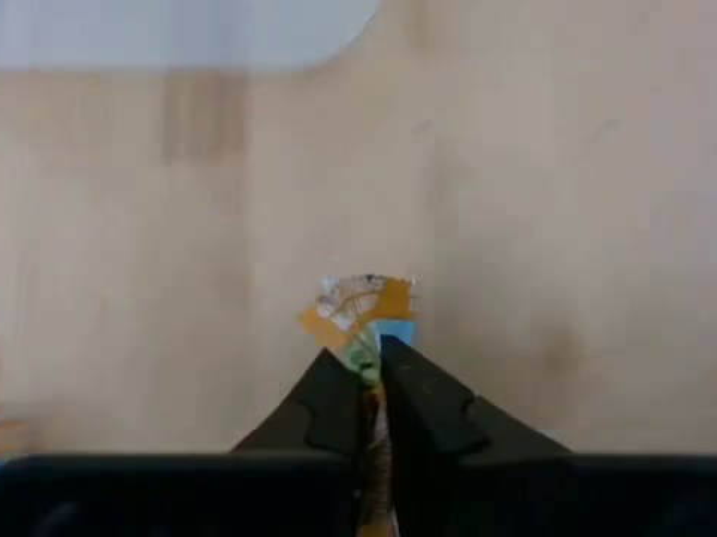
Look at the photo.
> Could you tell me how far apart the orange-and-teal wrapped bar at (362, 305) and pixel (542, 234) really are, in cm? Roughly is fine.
5 cm
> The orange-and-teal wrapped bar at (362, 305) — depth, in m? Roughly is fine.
0.10 m
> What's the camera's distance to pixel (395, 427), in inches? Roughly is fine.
3 in
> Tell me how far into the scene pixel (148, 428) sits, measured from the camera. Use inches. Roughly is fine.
5 in
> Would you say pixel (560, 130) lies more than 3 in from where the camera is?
Yes
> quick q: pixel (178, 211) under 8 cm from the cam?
No
